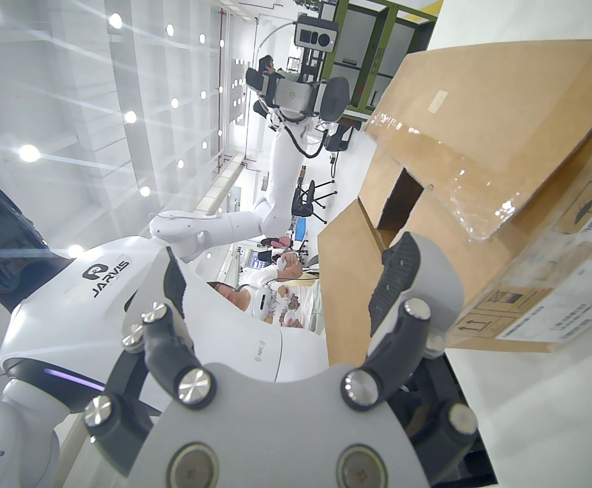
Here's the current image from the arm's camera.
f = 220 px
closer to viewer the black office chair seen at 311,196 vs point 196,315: point 196,315
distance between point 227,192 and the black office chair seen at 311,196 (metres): 3.84
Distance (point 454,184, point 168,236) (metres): 0.56
